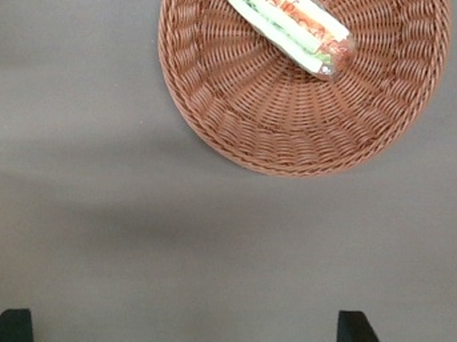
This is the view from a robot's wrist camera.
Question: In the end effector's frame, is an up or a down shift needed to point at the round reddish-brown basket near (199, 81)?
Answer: up

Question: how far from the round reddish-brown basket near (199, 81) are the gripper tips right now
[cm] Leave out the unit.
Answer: 42.0

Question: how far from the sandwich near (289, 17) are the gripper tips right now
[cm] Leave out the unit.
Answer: 36.6

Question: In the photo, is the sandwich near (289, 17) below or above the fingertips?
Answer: above

